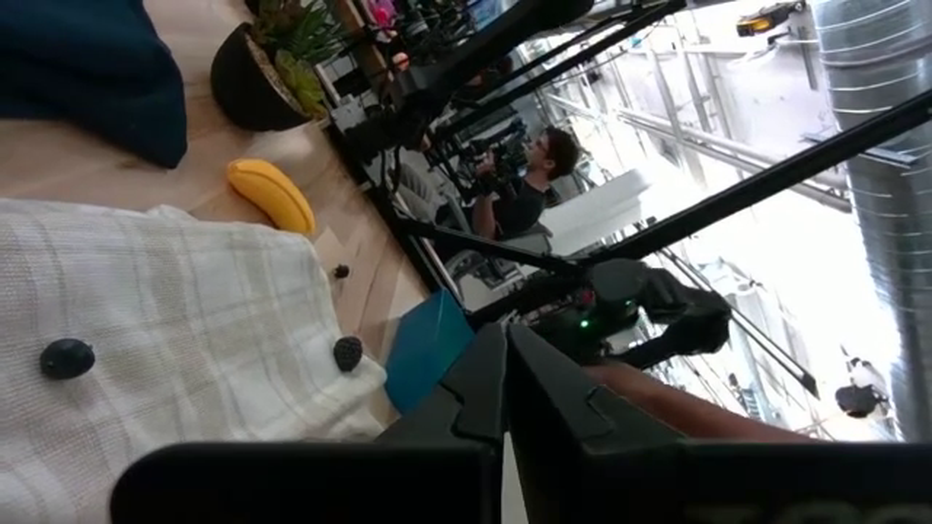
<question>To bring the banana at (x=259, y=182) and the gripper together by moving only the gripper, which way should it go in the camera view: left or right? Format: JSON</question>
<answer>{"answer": "left"}</answer>
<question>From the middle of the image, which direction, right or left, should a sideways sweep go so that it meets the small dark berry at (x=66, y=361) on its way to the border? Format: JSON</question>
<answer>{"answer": "left"}</answer>
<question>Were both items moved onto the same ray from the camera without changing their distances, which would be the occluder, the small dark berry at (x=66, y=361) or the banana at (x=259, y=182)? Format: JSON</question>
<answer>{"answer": "the small dark berry"}</answer>
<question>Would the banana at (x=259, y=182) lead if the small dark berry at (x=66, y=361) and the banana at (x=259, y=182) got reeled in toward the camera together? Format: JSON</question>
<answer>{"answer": "no"}</answer>
